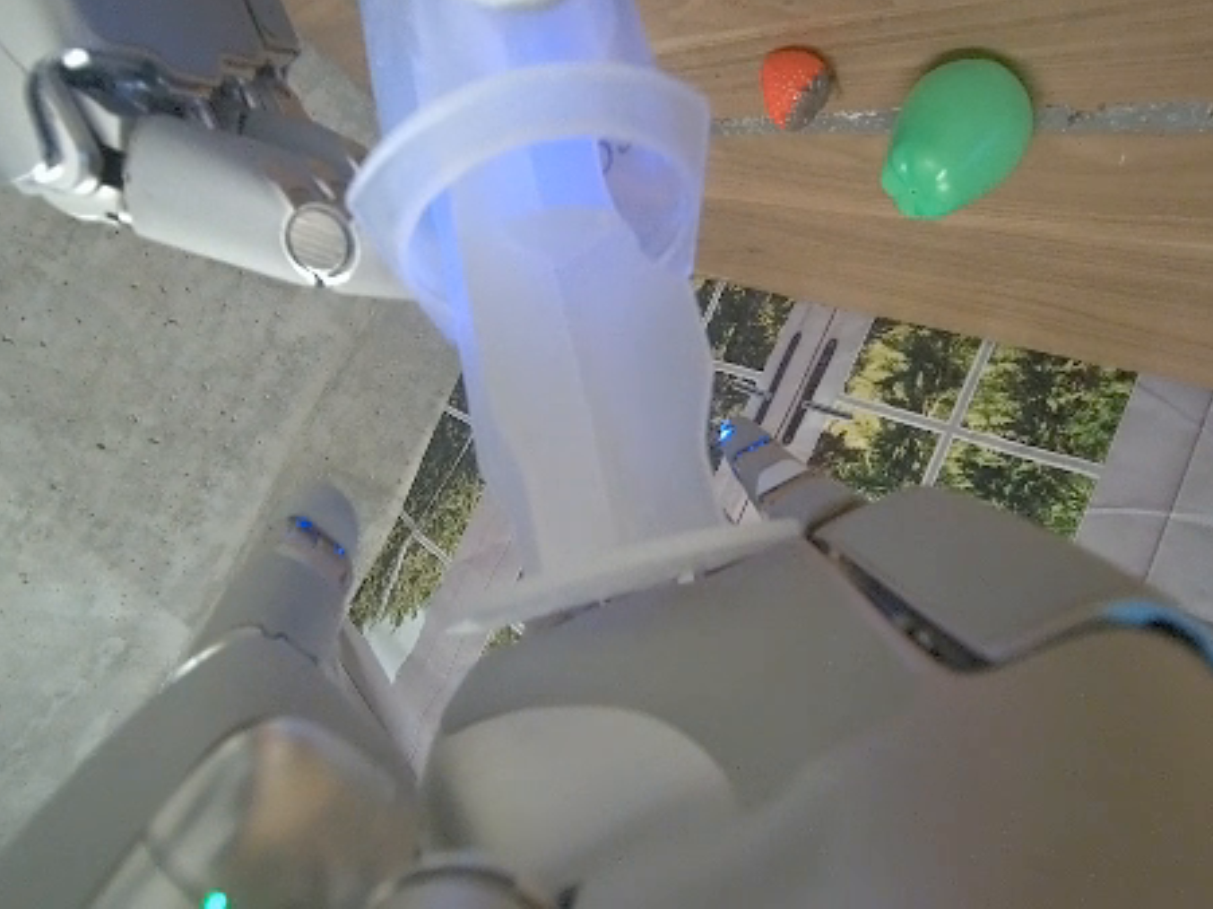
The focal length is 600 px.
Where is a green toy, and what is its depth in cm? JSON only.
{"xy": [966, 116], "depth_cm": 31.6}
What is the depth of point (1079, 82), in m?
0.31
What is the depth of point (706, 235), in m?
0.70
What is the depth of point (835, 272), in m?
0.62
